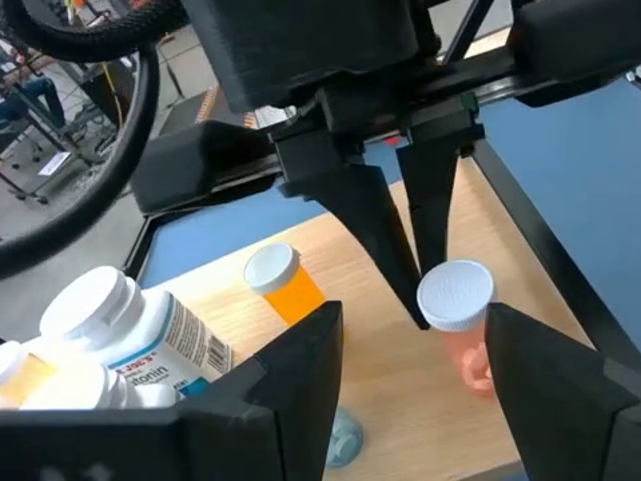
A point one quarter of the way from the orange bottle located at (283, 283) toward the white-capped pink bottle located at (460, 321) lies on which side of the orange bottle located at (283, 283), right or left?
right
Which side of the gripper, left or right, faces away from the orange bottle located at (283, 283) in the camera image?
right
